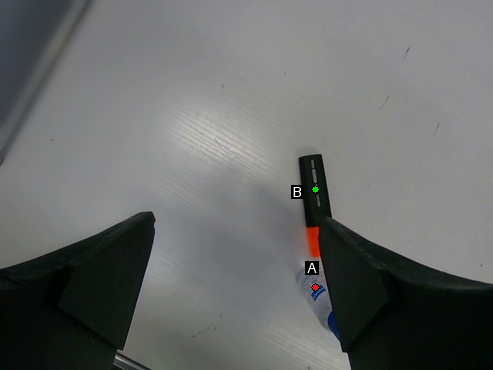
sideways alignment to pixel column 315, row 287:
right: 6.7 cm
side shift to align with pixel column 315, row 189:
right: 7.4 cm
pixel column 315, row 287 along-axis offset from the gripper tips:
2.1 cm
